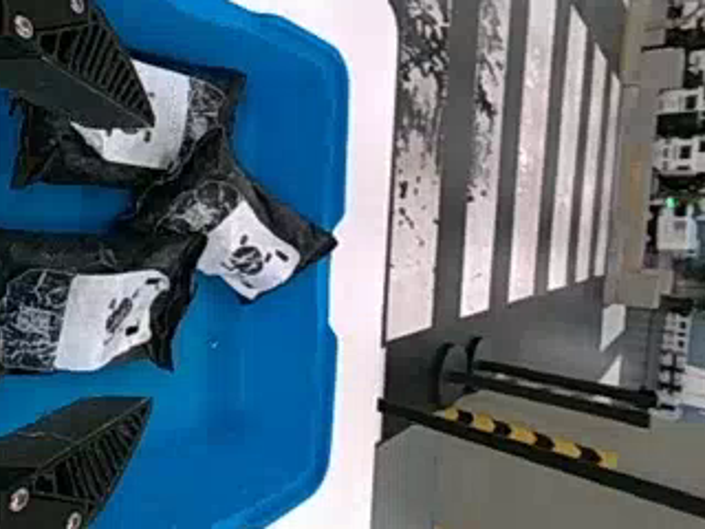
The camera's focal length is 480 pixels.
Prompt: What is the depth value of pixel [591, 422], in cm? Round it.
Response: 243 cm

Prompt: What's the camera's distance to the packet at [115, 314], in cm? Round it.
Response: 25 cm

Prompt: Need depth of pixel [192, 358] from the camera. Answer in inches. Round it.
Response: 13 in

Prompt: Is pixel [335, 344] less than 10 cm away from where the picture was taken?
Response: nope

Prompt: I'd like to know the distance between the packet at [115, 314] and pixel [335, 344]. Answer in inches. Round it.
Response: 6 in

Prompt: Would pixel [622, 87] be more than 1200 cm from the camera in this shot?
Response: nope

